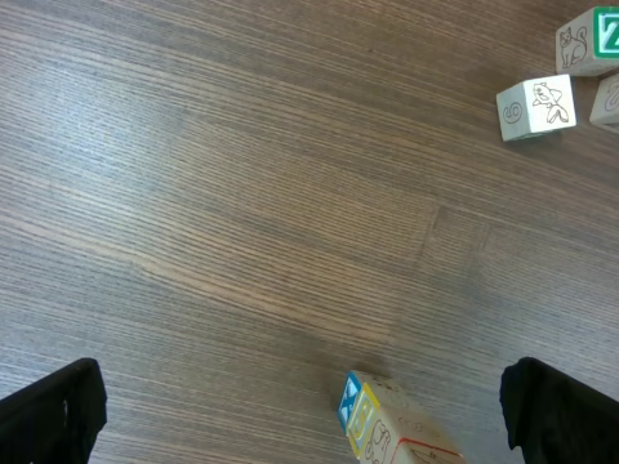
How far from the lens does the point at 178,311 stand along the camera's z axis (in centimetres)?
24.5

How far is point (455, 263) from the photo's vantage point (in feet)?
0.872

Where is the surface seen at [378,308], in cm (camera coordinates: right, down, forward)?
(4.3, 4.8, 26.0)

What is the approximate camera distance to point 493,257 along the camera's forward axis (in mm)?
269

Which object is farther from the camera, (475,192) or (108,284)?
(475,192)

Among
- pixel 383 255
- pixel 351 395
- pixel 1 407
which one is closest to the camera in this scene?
pixel 1 407

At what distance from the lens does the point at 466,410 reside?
269 millimetres

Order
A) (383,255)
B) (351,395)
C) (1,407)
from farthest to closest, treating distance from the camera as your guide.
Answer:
(383,255)
(351,395)
(1,407)

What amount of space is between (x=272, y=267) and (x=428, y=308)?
4.01 inches

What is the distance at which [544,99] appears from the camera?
9.39 inches

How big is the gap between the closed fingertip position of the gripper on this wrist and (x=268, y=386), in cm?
17.0

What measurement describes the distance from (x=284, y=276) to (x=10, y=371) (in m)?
0.164

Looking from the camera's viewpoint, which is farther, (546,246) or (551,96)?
(546,246)

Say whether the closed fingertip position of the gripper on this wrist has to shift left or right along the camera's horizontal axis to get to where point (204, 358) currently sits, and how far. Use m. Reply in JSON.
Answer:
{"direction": "left", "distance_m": 0.062}

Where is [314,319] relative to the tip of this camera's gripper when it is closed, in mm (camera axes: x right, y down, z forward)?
(3, 19, 160)

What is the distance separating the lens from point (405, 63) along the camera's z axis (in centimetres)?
26.0

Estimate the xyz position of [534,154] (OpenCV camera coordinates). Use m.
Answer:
(0.146, -0.051, 0.270)

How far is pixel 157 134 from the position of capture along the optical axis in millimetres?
242

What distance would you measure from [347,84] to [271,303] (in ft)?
0.462

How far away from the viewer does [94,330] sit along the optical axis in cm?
24.0

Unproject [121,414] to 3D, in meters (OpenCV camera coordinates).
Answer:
(-0.110, 0.107, 0.243)

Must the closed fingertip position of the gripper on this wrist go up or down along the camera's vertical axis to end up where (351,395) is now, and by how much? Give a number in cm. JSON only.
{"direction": "down", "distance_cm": 5.9}

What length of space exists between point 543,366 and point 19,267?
259mm

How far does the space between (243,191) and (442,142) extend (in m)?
0.128

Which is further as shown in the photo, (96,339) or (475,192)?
(475,192)

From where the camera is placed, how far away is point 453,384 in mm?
267

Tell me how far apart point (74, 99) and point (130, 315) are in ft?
0.417
